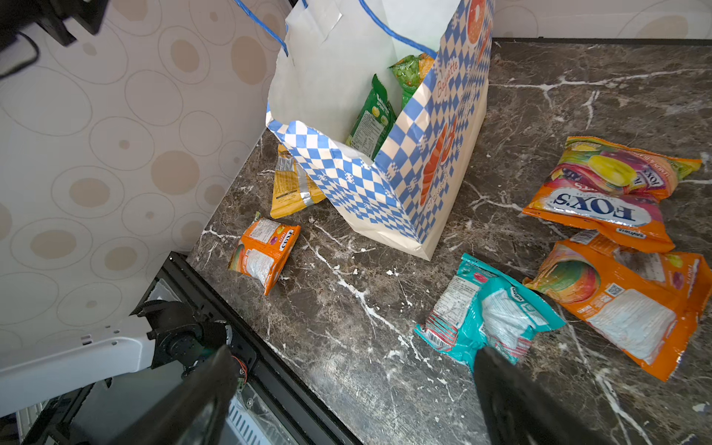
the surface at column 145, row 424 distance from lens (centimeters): 6.1
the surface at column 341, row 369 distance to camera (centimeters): 39.9
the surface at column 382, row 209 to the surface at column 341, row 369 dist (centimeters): 27.5
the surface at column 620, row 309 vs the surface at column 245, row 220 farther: surface at column 245, row 220
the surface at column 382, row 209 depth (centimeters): 26.4
